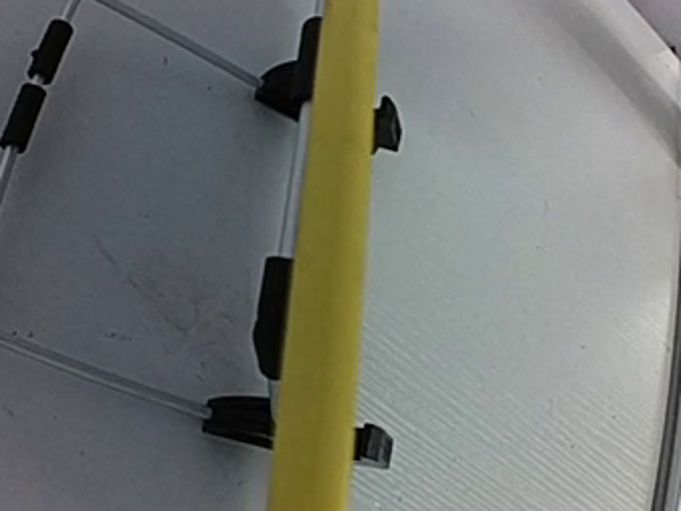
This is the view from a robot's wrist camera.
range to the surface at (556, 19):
534 mm
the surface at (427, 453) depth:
301 mm
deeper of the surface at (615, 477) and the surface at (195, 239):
The surface at (615, 477)
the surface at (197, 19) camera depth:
319 mm
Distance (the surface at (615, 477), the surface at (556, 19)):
366 mm
